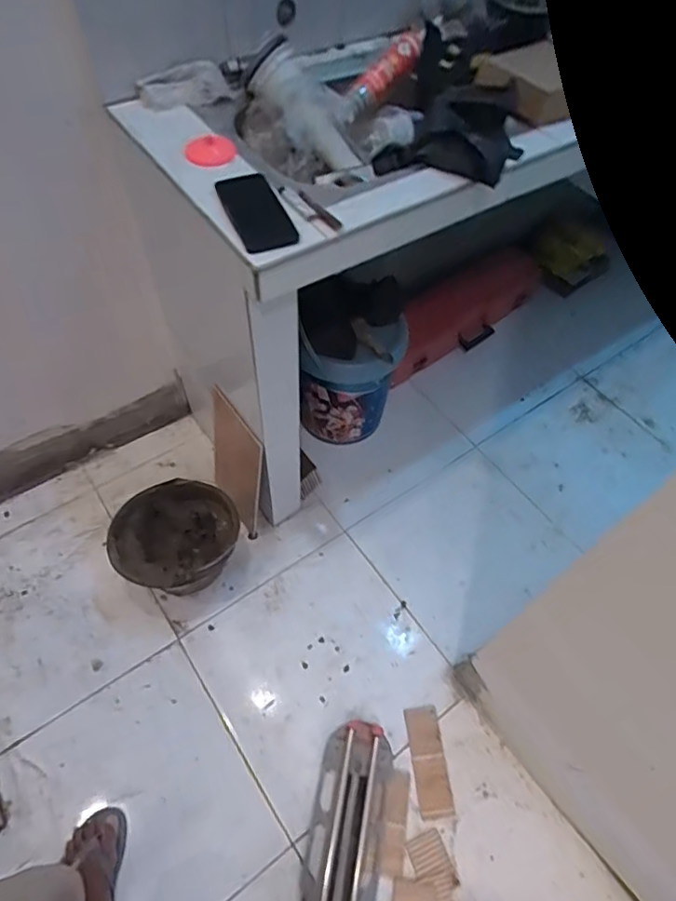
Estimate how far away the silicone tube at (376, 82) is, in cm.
113.1
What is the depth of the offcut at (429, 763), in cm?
121.0
